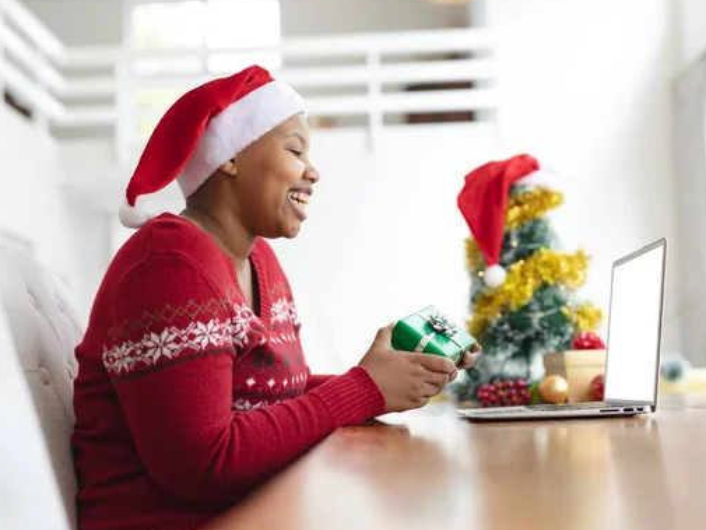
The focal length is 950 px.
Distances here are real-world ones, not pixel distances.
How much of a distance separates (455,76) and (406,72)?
30cm

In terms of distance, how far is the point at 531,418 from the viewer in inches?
46.3

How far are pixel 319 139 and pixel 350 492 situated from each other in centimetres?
500

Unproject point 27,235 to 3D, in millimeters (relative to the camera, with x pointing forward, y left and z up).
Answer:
(4929, 1679, 151)

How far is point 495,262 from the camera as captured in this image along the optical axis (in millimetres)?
2326

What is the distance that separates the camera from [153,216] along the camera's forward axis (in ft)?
4.49

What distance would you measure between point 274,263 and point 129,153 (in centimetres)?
424

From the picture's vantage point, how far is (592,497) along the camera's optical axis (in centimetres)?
54

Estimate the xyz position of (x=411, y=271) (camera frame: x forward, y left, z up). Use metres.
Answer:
(5.42, -0.34, -0.04)

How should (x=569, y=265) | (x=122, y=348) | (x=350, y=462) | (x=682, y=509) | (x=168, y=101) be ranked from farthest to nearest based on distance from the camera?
(x=168, y=101) → (x=569, y=265) → (x=122, y=348) → (x=350, y=462) → (x=682, y=509)

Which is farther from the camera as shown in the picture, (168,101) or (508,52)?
(168,101)

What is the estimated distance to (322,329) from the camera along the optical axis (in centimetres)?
275

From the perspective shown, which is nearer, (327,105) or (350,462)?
(350,462)

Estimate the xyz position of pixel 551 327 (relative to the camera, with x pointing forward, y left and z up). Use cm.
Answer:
(225, -47, -15)

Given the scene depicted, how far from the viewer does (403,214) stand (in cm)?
546

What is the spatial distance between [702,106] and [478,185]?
297 cm

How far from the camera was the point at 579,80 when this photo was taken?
5.58 metres

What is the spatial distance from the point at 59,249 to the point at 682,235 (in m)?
3.50

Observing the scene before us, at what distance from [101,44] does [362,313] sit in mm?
3551

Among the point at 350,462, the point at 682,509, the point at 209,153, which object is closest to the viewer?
the point at 682,509

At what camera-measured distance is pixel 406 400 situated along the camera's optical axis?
1.16 metres

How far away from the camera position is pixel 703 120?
4916mm
